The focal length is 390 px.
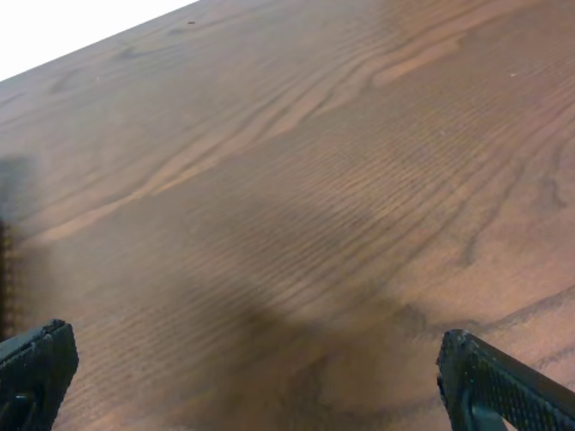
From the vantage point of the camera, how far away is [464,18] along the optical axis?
41.7 centimetres

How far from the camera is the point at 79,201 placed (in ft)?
1.037

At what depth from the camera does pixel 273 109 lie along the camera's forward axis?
0.362 meters

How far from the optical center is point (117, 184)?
1.060 ft

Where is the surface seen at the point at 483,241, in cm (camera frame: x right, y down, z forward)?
(11.9, 1.6, 24.8)

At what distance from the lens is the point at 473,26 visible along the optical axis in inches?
15.91

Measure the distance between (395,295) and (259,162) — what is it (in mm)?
152

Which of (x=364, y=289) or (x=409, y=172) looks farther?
(x=409, y=172)

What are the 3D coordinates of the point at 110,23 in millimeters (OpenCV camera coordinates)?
(-248, -270, 521)

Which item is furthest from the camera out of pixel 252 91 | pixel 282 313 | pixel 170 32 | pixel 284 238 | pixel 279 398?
pixel 170 32

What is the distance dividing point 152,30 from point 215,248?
1.302 ft

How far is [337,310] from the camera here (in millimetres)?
229

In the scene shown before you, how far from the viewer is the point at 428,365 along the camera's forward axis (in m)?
0.205

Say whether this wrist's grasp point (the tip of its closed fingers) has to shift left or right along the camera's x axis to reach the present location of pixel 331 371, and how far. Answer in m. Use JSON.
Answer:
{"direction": "right", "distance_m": 0.031}

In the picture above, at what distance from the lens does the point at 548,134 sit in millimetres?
297

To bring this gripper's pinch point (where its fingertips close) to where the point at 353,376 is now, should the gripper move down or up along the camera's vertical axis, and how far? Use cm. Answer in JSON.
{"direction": "down", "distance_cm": 4.9}

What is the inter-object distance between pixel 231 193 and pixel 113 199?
0.103 metres

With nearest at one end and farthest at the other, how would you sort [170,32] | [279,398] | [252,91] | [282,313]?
[279,398]
[282,313]
[252,91]
[170,32]

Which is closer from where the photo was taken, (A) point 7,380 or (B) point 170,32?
(A) point 7,380

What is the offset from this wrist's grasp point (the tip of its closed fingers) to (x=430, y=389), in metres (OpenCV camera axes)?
(0.079, 0.052, 0.103)

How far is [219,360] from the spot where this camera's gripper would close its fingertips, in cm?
13.5

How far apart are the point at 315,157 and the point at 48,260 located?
0.726ft

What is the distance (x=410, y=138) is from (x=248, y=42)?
24.5cm

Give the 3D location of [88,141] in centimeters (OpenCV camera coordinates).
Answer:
(-19.9, -7.3, 37.0)

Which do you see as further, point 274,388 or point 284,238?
point 284,238

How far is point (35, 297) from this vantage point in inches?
10.22

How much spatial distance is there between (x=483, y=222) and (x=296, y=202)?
0.399ft
